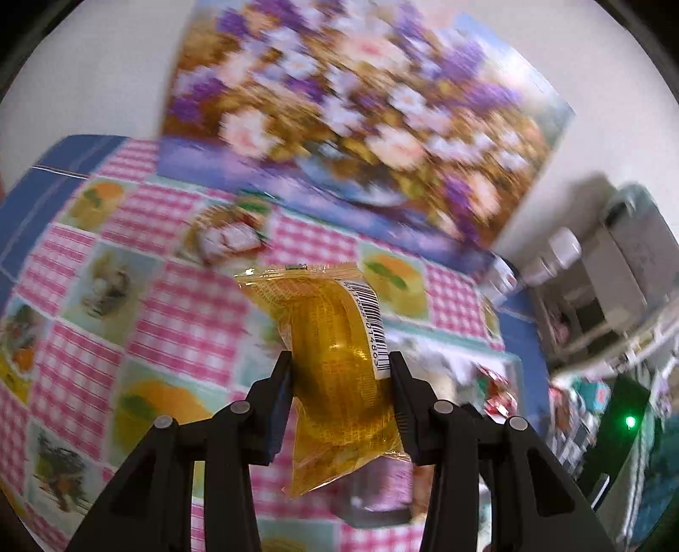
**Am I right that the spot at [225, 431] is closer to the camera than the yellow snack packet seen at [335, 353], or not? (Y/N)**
Y

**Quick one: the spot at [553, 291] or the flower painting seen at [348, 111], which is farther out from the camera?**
Of the flower painting seen at [348, 111] and the spot at [553, 291], the more distant from the viewpoint is the spot at [553, 291].

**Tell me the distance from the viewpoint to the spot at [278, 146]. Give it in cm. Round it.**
Measured from the camera, the spot at [278, 146] is 31 centimetres away.

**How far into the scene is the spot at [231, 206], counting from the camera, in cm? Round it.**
The camera is separated from the spot at [231, 206] by 34 centimetres.

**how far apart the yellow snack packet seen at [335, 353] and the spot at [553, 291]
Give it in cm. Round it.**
The vector from the yellow snack packet seen at [335, 353] to the spot at [553, 291] has a length of 85 centimetres.

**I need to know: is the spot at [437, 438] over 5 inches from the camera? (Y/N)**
N

